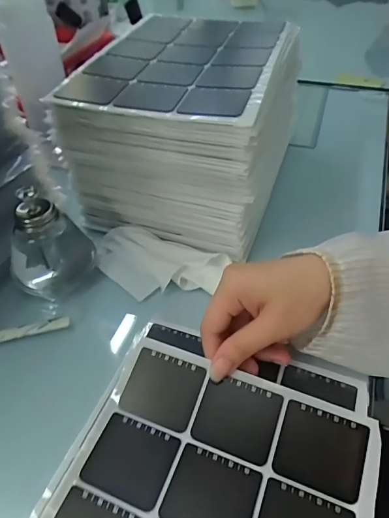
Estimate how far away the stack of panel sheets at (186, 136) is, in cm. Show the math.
Opposite edges: (45, 97), (292, 97)
Actual span ~ 30.1 cm
Span in the image = 292 - 45 = 247 px
Focal length ~ 400 px
Depth = focal length * actual span / span in the image = 400 * 30.1 / 247 = 48.7 cm
